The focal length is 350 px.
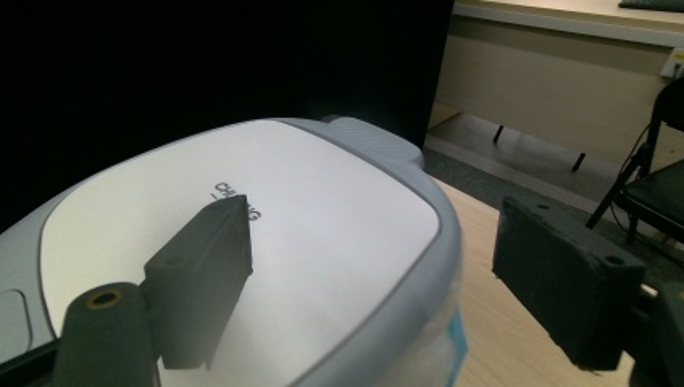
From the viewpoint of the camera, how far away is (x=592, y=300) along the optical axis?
0.217ft

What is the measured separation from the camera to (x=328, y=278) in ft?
0.44

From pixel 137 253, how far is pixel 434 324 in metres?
0.13

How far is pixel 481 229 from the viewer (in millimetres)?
515

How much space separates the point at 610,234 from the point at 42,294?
1790mm

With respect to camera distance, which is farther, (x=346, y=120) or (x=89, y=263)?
(x=346, y=120)

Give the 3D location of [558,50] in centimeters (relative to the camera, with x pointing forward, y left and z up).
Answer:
(138.7, -86.7, 56.8)

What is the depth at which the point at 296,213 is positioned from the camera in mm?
163

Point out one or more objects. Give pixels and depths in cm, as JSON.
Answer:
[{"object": "lid", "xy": [266, 242], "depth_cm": 14.9}]

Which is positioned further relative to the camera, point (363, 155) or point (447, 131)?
point (447, 131)

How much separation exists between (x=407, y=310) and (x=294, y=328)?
0.04 metres

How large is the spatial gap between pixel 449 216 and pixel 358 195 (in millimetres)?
44

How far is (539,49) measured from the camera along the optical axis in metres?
1.44

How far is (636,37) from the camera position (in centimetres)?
118.6

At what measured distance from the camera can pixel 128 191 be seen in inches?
7.10

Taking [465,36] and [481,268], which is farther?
[465,36]

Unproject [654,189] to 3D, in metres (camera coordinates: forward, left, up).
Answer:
(0.969, -0.871, 0.010)

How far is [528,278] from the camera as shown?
84mm
